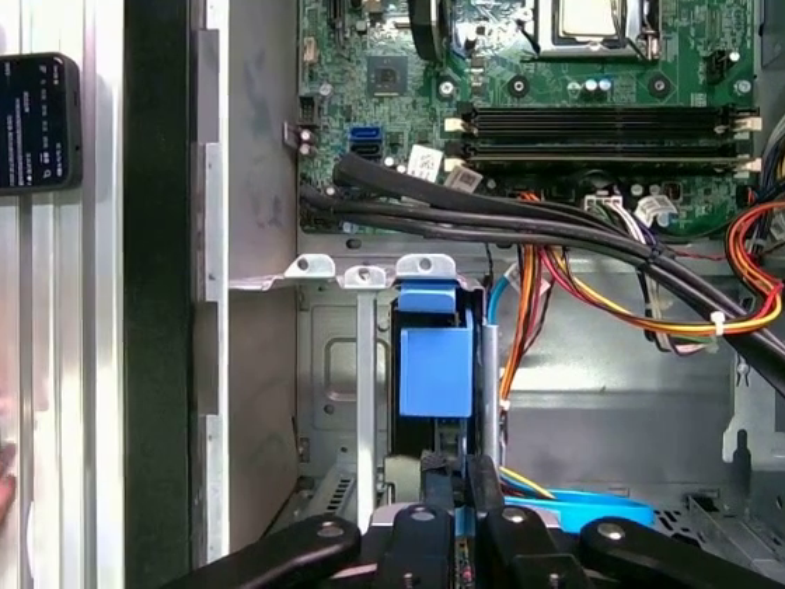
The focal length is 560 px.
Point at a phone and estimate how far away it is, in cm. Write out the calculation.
Location: (24, 119)
Edge pixels: (28, 53), (28, 191)
Size in pixels = 191 - 53 = 138 px
Actual size ≈ 7.9 cm
Distance = focal length * actual size / size in pixels = 560 * 7.9 / 138 = 32.1 cm
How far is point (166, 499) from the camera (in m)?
0.149
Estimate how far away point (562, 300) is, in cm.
31.4
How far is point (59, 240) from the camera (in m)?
0.330
